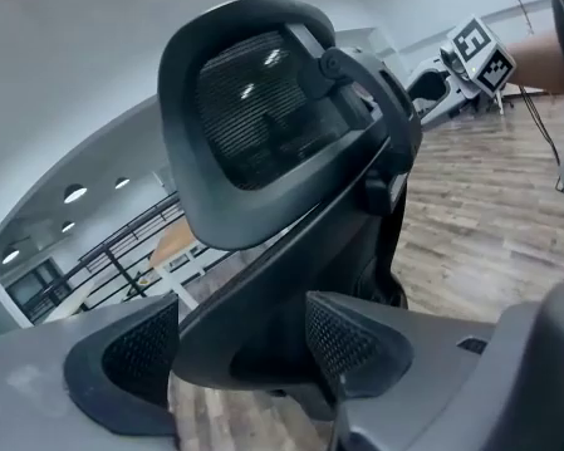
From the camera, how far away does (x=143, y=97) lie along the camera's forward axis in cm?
147.3

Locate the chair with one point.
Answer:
[251,121]

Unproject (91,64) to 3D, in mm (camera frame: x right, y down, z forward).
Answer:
(-2172, -1894, 1027)

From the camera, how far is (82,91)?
3.579ft

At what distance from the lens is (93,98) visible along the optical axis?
1.194 metres

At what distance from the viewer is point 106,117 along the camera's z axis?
133.0 cm

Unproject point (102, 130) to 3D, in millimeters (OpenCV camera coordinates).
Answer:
(-2017, -1070, 1381)

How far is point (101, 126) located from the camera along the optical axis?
1327mm

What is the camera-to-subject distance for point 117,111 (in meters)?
1.375

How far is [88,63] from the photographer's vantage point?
100.3 centimetres

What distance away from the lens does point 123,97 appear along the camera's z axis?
4.485ft
